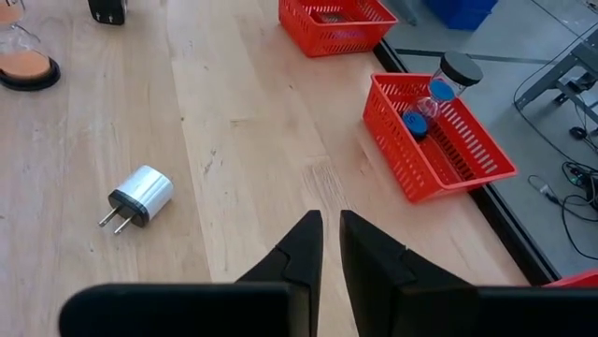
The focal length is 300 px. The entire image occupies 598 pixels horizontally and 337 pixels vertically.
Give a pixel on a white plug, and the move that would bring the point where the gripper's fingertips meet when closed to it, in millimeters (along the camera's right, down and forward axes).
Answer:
(138,199), offset (-126, 2, 103)

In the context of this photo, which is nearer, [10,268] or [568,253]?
[10,268]

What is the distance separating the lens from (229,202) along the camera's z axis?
0.259 m

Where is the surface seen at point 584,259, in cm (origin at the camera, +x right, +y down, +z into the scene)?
(139.0, 43.5, 147.6)

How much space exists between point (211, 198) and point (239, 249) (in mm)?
51

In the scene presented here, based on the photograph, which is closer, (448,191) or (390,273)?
(390,273)

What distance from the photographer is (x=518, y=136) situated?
76.59 inches

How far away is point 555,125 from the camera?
2.147 meters

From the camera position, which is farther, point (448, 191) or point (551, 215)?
point (551, 215)

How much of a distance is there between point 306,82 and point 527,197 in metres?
1.763

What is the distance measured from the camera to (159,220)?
235mm

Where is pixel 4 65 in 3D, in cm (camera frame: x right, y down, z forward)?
(-25.0, -8.9, 25.2)

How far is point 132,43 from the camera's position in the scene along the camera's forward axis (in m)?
0.337

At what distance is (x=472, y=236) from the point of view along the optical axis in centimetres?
31.2

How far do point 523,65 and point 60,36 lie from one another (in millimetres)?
3258

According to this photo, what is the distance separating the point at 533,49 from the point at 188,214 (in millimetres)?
3673

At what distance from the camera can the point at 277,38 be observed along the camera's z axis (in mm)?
422

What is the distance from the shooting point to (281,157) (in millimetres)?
304
